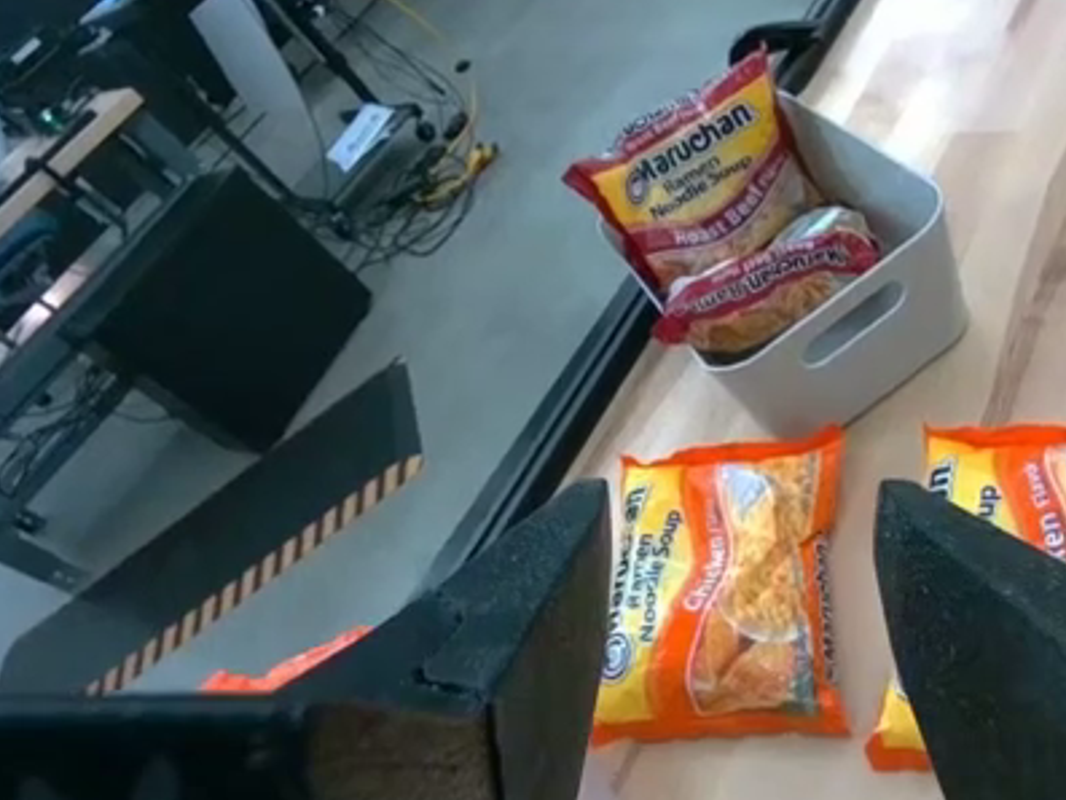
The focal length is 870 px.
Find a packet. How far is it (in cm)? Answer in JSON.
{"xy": [720, 669], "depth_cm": 36.0}
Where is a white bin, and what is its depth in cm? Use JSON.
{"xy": [892, 320], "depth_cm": 41.0}
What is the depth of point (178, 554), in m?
2.426
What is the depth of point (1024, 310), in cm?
43.5
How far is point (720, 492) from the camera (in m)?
0.420
